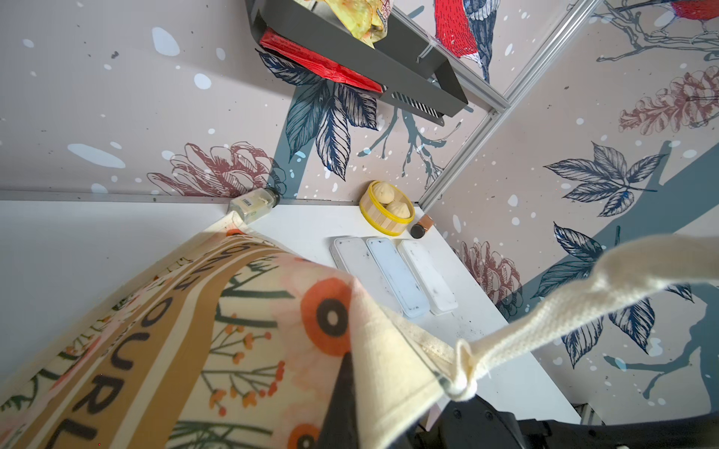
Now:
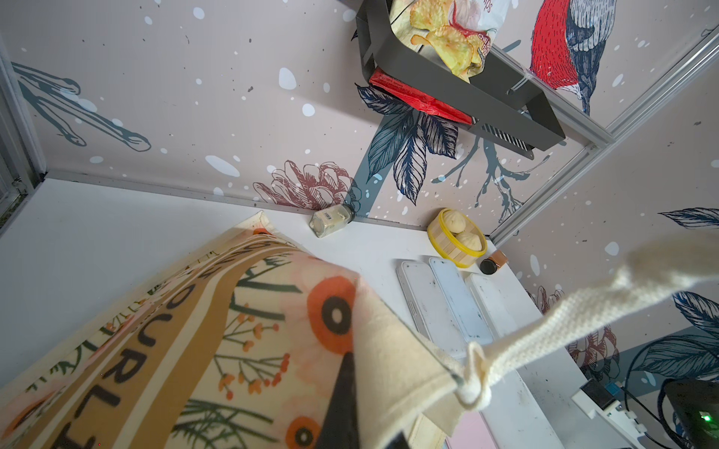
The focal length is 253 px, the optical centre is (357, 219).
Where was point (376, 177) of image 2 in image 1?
[299, 155]
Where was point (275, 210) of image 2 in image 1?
[185, 203]
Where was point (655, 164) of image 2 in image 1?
[539, 124]
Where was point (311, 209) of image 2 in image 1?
[229, 197]
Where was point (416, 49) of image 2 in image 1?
[309, 7]
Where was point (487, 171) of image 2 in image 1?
[408, 140]
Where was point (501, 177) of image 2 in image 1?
[422, 146]
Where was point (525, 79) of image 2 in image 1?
[430, 46]
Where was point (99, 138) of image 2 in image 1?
out of view
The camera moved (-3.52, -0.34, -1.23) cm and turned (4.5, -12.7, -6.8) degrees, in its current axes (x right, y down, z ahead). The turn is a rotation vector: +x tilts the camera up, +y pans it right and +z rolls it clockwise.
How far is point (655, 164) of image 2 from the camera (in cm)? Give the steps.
In image 1: (539, 124)
Lens distortion: small
With the camera's turn undone = (539, 124) rotated by (-4.5, 12.7, 6.8) degrees = (647, 158)
Shift in x = 647 − 655 = -8 px, too small to triangulate
Depth by eye ≈ 64.0 cm
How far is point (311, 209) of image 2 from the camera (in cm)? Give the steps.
In image 1: (229, 197)
Lens distortion: small
With the camera's turn undone = (229, 197) rotated by (-4.5, 12.7, 6.8) degrees = (296, 207)
Shift in x = 296 − 311 = -15 px
Pixels from centre = 296 − 357 = -61 px
Depth = (focal length × move right − pixels from centre × move ahead) / shift = (253 × (-3.52) − (-61) × (-1.23)) / (-15) = (-890.56 − 75.03) / (-15) = -965.59 / (-15) = 64.4 cm
